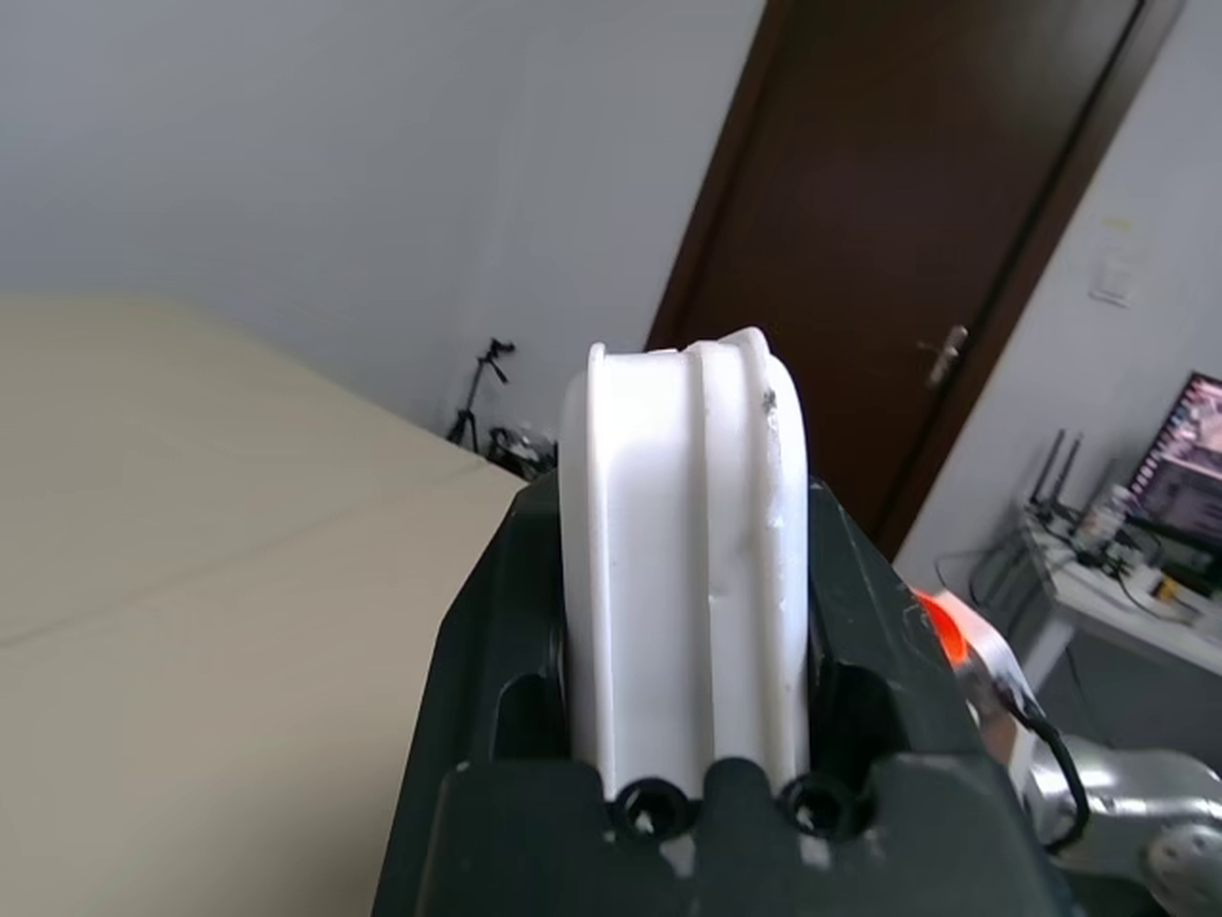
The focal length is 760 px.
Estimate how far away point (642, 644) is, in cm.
8.3
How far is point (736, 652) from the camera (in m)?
0.082
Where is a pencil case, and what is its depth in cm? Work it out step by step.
Position in the image: (684, 478)
Edge pixels: (564, 571), (807, 560)
Size in the image = √((807 - 564)² + (571 - 560)²) = 243 px
True size ≈ 2.7 cm
Depth = focal length · true size / size in the image = 760 · 2.7 / 243 = 8.4 cm
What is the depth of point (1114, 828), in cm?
33.5
